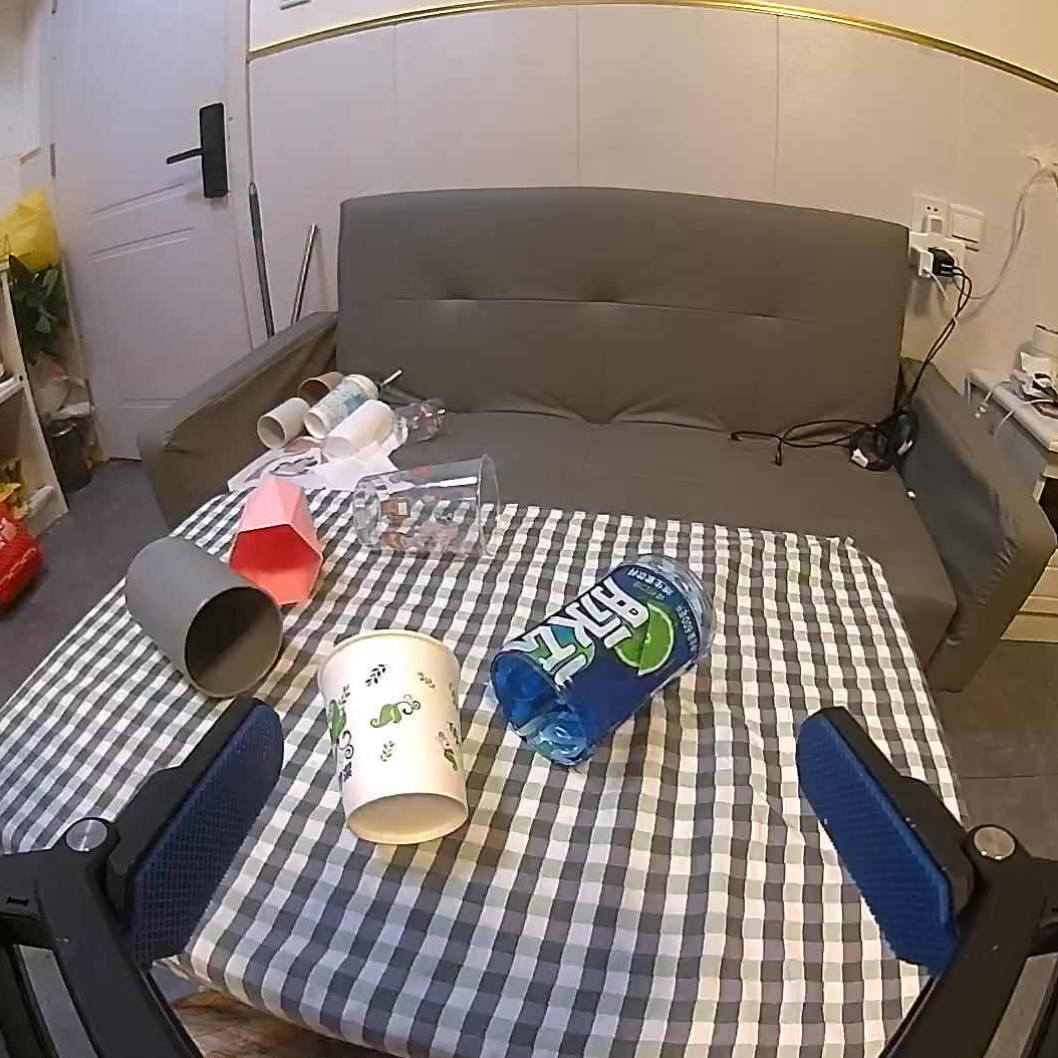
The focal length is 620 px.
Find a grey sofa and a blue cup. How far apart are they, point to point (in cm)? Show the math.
Grey sofa: pixel (624, 325), depth ≈ 110.9 cm
Blue cup: pixel (604, 656), depth ≈ 27.3 cm
Offset across the image ≈ 45.2 cm
Depth offset = 110.9 − 27.3 = 83.6 cm
Straight-line distance = √(offset across the image² + depth offset²) = √(45.2² + 83.6²) = 95.0 cm
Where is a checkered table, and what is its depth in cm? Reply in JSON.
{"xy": [644, 938], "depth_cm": 21.1}
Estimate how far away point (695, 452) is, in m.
1.054
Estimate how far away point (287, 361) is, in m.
1.144
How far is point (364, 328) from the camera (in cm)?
122.7
